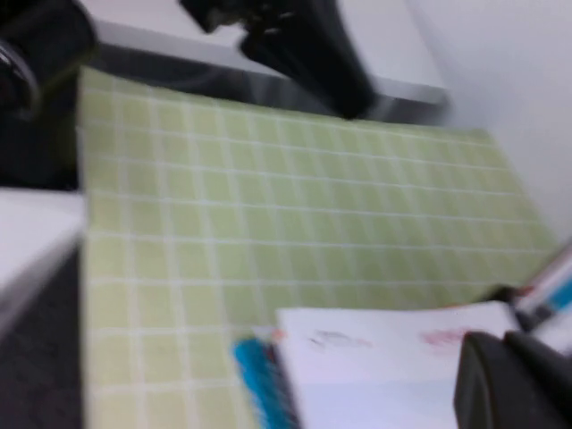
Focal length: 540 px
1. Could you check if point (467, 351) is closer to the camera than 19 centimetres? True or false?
True
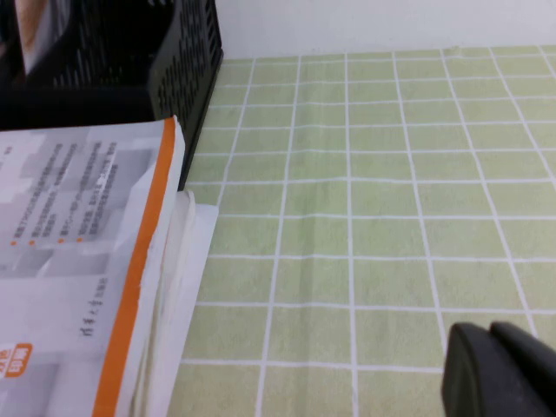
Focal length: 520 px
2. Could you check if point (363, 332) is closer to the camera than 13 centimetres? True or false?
False
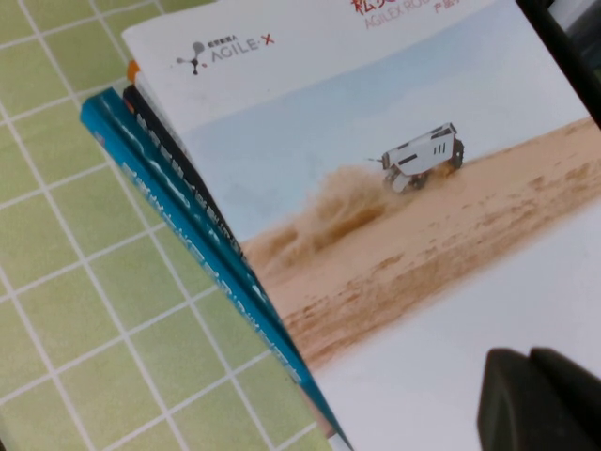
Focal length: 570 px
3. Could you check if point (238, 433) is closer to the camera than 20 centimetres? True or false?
False
